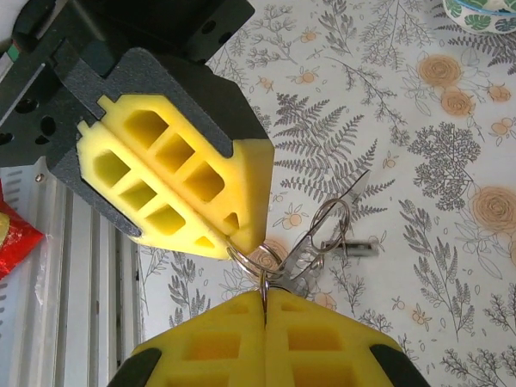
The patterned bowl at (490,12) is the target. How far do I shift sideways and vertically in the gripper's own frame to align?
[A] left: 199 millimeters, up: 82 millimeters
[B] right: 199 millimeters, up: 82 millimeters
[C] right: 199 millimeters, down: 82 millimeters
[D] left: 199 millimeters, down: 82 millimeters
B
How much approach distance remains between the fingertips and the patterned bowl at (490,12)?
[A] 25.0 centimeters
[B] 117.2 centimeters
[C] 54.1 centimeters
A
